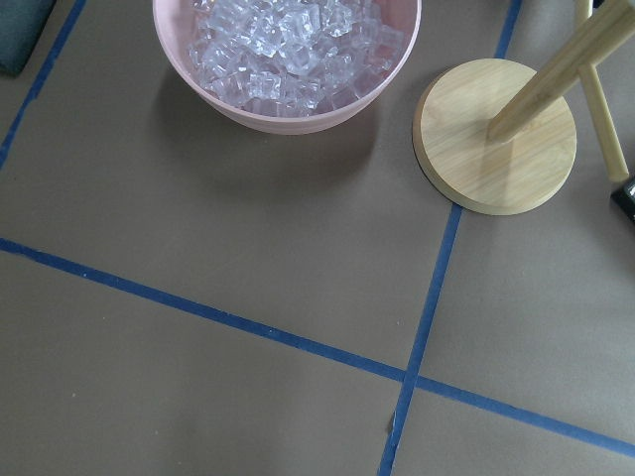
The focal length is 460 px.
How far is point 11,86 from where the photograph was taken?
1.375 ft

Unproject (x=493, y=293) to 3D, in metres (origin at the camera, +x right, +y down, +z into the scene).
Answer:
(0.152, 0.049, 0.399)

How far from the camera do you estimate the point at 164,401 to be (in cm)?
37.1

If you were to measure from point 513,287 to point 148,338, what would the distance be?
31.4 cm

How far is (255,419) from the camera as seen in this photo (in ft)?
1.22

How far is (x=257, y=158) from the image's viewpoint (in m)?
0.41

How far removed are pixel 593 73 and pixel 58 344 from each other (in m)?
0.44

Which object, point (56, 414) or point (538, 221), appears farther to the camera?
point (538, 221)

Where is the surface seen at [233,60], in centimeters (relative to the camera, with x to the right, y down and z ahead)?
(-6.8, -14.1, 36.8)

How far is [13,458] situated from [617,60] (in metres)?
0.64

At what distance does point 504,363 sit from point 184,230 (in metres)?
0.30

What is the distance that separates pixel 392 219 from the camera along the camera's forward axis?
1.338 feet

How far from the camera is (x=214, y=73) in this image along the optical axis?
36.7 cm

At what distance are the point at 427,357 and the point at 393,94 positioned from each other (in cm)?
24.1

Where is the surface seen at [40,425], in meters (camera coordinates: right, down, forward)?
(-0.222, 0.151, 0.363)

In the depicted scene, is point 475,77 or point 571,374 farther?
point 475,77

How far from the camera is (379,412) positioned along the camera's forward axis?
37.6 centimetres

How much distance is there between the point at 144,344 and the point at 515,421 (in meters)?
0.31

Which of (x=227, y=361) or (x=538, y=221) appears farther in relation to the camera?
(x=538, y=221)

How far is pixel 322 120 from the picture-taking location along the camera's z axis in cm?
33.5

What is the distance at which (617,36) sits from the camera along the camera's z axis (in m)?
0.25
